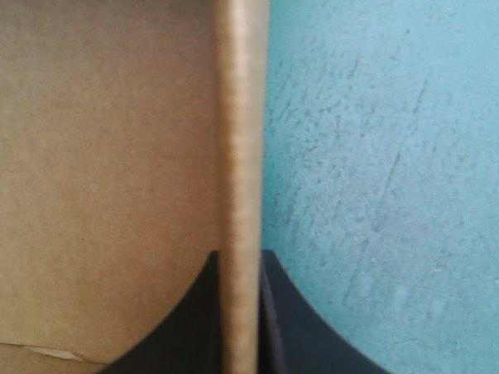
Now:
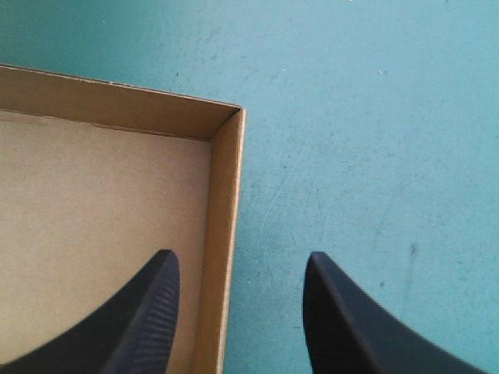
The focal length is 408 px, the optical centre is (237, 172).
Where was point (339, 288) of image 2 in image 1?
on the gripper
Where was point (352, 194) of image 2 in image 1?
out of view
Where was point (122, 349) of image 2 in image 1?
on the gripper
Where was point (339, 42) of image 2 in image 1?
out of view
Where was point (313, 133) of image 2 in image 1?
out of view
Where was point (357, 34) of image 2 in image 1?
out of view
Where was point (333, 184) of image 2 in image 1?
out of view
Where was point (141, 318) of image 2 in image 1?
on the gripper
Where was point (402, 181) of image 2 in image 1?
out of view
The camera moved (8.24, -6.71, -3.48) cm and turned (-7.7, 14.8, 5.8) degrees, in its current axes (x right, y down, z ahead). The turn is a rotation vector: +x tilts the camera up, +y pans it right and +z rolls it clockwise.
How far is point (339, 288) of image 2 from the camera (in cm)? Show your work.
Match in image 1: it moves with the camera, so can't triangulate
Depth ≈ 9.6 cm
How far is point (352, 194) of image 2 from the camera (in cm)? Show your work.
Match in image 1: out of view, so can't triangulate
Depth ≈ 32.2 cm
